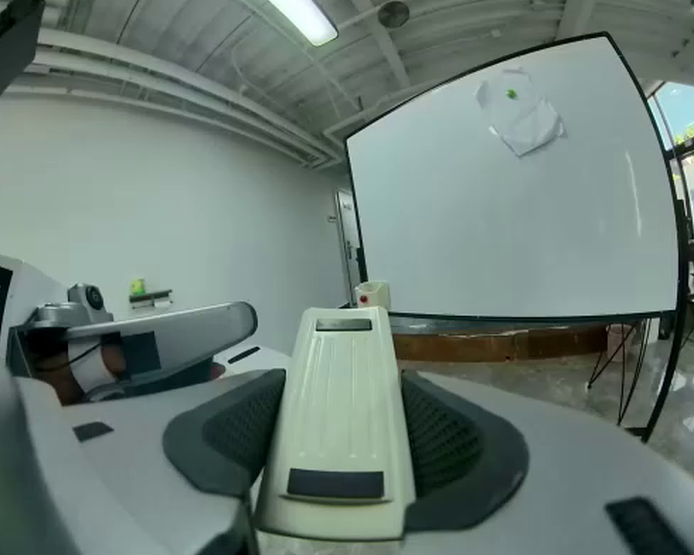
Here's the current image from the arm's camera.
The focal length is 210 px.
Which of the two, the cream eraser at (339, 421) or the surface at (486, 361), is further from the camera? surface at (486, 361)
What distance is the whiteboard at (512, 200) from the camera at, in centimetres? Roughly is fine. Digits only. 57
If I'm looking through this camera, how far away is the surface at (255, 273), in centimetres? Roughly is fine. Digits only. 203
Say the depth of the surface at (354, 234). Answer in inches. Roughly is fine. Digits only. 145
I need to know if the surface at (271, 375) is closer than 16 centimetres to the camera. Yes
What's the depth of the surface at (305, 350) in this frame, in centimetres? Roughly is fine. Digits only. 9
